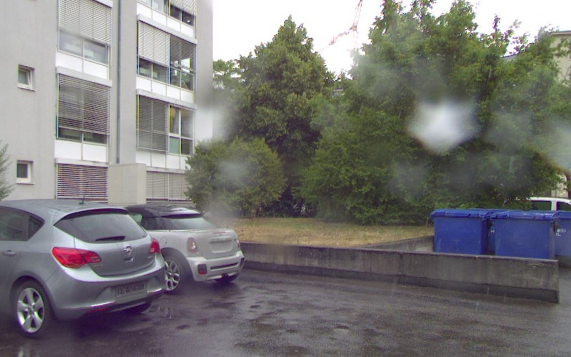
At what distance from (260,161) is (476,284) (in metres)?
13.4

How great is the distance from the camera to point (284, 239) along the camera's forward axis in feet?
39.1

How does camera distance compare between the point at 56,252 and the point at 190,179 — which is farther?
the point at 190,179

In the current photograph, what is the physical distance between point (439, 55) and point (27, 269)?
16.1 m

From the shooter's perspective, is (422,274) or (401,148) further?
(401,148)

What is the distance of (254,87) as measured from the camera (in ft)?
119

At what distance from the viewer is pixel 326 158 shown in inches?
775

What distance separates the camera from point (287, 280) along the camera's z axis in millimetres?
9734

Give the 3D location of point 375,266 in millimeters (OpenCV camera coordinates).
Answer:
(1498, 1437, 9556)

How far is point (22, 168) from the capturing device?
17287mm

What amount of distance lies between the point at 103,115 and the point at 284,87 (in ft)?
56.1

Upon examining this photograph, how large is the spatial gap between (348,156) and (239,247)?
9.50 m

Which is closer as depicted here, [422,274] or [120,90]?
[422,274]

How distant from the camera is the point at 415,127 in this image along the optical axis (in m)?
18.8

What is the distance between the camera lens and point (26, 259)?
18.8ft

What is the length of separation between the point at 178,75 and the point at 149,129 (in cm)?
362

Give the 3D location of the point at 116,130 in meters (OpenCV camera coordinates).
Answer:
(-6.76, -1.88, 21.32)

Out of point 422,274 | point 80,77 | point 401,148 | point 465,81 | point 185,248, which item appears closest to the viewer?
point 185,248

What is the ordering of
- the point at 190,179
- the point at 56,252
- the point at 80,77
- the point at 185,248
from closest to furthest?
1. the point at 56,252
2. the point at 185,248
3. the point at 80,77
4. the point at 190,179

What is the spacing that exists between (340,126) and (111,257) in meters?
14.3

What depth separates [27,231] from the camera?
5.99m

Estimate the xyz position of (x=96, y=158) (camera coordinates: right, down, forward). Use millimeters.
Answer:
(-7276, -733, 20383)

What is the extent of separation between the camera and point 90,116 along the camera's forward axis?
1991cm
